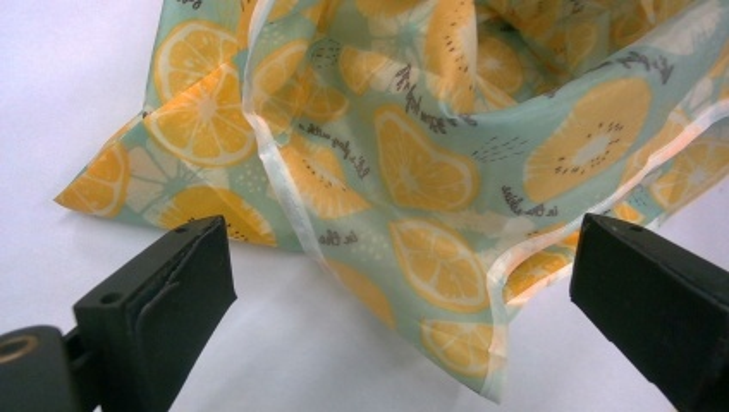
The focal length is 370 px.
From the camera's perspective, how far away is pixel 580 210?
0.146 metres

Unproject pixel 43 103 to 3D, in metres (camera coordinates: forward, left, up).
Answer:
(0.172, 0.149, 0.048)

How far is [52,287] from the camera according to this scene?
0.148 meters

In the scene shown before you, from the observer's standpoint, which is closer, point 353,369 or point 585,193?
point 585,193

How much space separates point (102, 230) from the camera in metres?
0.159

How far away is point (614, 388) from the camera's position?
7.75 inches

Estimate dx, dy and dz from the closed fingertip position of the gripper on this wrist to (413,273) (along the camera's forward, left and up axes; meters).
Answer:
(0.019, -0.008, -0.017)

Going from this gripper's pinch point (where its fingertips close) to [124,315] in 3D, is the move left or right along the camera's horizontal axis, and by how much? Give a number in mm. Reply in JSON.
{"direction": "left", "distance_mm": 46}

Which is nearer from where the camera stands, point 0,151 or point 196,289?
point 196,289

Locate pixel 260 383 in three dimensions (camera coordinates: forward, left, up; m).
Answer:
(0.154, 0.043, -0.074)

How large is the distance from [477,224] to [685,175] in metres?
0.169

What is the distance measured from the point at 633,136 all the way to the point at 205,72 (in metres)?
0.165

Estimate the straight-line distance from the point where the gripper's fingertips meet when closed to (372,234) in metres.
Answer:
0.021

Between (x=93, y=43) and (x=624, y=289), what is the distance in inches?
9.52

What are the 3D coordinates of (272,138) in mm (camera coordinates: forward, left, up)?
(127, 31, 23)

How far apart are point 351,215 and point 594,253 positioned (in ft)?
0.253

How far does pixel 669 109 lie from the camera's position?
0.428 ft

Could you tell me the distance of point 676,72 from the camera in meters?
0.122

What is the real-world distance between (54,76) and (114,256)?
9.6 cm

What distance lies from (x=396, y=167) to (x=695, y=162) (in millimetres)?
198

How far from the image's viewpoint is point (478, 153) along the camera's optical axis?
119mm

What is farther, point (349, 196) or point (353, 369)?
point (353, 369)

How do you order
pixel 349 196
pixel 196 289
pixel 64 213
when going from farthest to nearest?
pixel 64 213 → pixel 349 196 → pixel 196 289

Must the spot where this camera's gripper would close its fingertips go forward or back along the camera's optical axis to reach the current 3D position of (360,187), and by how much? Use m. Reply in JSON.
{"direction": "forward", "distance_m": 0.029}

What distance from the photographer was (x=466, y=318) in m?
0.132

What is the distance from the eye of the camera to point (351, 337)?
0.170 m

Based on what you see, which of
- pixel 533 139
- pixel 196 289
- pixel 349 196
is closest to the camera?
pixel 196 289
